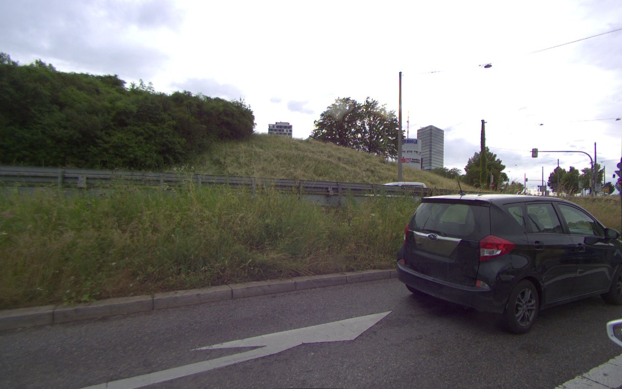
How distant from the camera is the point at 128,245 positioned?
187 inches

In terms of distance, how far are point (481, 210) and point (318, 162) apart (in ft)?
90.4

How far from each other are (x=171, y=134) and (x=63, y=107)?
21.0 ft

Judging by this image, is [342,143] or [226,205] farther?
[342,143]

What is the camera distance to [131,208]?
553 cm

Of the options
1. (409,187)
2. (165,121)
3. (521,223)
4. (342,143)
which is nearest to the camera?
(521,223)

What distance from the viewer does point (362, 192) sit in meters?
9.57

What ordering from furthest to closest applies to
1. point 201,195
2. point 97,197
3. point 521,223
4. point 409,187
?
point 409,187, point 201,195, point 97,197, point 521,223

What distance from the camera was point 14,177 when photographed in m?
6.08

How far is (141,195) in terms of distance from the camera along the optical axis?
579 centimetres

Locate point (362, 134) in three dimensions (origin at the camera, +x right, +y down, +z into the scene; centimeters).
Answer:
(766, -935, 4935)

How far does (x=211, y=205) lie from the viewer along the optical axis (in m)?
6.30

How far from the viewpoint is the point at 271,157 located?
94.5ft

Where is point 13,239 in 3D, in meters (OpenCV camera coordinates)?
(-3.85, 0.53, 4.09)

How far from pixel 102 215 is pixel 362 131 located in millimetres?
45352

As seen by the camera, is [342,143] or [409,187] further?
[342,143]

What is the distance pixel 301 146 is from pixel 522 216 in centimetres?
3148

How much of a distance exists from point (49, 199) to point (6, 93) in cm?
1711

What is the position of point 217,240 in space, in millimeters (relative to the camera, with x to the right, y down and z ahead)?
(-1647, 720, 5493)

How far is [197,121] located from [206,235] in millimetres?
24216

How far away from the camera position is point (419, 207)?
4.26 m

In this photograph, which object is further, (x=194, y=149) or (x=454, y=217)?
(x=194, y=149)

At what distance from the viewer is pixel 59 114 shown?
1846 centimetres
